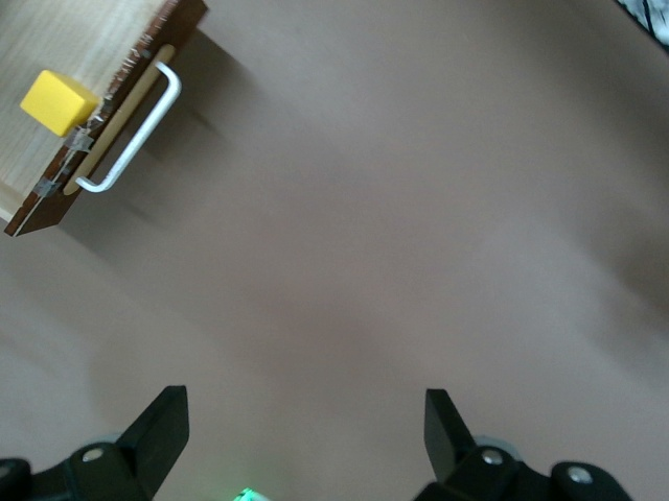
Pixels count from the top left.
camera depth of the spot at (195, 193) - 0.600 meters.
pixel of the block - (59, 102)
